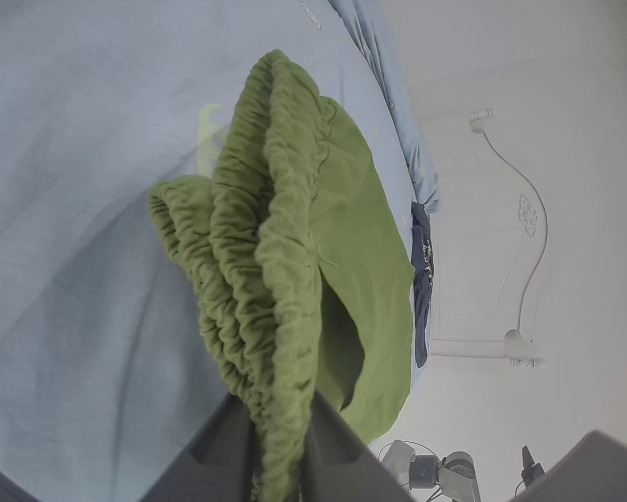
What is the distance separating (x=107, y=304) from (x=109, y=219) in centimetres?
3.2

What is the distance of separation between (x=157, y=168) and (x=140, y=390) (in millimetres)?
93

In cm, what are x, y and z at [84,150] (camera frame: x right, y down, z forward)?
(-8.0, -3.8, 5.4)

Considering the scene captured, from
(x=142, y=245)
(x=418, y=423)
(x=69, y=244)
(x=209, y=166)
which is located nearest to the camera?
(x=69, y=244)

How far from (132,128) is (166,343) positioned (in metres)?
0.092

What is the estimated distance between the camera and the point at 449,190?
124.3 centimetres

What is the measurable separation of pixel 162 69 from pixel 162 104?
23mm

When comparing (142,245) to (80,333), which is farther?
(142,245)

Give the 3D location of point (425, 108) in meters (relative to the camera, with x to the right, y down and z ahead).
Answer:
(0.851, -1.024, 1.489)

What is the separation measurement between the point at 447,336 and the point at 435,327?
0.263 ft

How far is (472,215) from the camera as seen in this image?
3.760 feet

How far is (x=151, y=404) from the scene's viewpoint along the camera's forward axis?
0.067m

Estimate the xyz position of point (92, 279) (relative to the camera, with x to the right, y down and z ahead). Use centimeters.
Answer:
(-7.5, 1.0, 5.6)

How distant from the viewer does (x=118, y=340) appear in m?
0.061

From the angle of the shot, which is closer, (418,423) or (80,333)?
(80,333)

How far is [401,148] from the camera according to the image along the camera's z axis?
722 mm

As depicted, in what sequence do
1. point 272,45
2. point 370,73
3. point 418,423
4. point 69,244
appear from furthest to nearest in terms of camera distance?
point 418,423 > point 370,73 > point 272,45 > point 69,244

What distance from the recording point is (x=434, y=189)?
2.828 ft

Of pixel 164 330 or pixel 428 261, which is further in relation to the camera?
pixel 428 261

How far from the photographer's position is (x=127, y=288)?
0.220ft

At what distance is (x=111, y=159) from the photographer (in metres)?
0.063

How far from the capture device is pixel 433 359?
106.3 cm

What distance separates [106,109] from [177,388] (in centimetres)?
12.3
